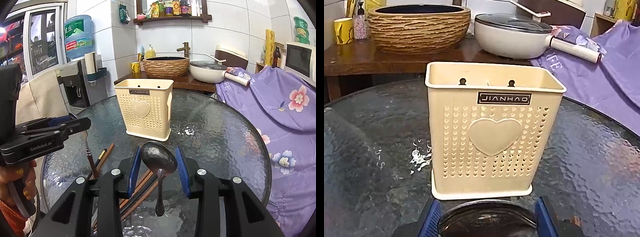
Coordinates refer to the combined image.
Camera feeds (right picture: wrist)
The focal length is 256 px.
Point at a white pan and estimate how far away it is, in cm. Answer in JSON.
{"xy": [511, 31], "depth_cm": 76.4}
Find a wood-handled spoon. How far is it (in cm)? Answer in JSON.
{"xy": [490, 230], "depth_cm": 10.9}
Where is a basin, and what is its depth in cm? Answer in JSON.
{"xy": [418, 27], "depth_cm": 71.8}
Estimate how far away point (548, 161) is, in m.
0.41
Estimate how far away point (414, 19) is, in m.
0.70
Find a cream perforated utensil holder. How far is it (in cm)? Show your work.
Pixel: (494, 131)
Edges: (430, 130), (550, 130)
Apparent size = 550 - 430 = 120 px
Real size ~ 13.1 cm
Depth = focal length * real size / apparent size = 256 * 13.1 / 120 = 27.9 cm
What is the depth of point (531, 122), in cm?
27.0
